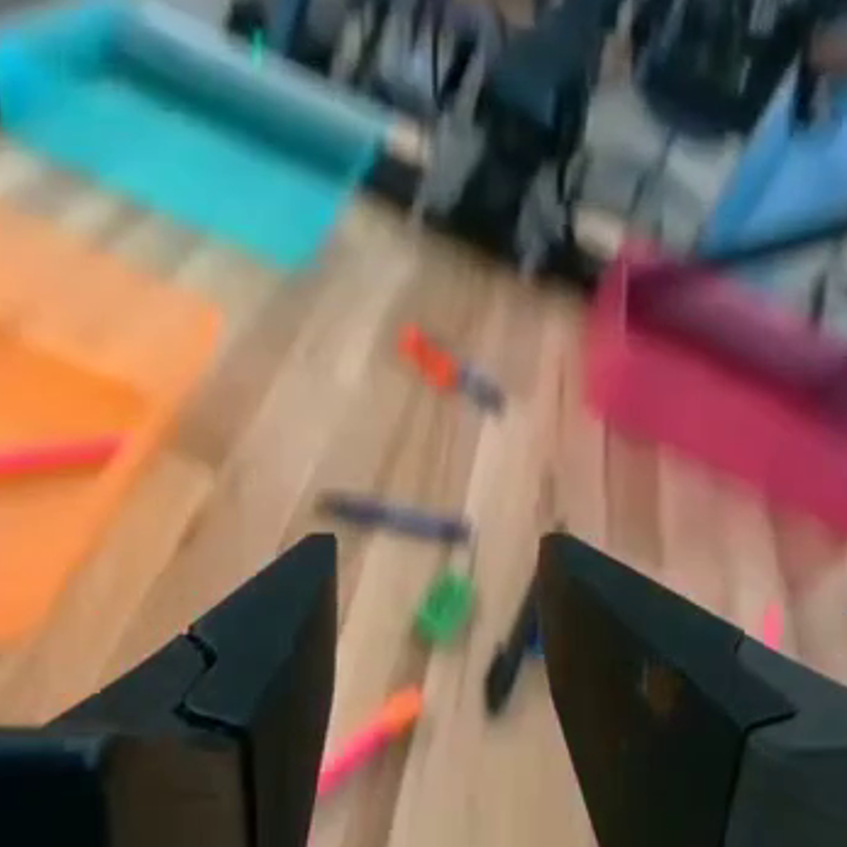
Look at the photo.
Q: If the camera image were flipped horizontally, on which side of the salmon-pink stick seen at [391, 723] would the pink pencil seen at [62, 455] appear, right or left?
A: right
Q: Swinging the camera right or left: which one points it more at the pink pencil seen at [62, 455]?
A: left
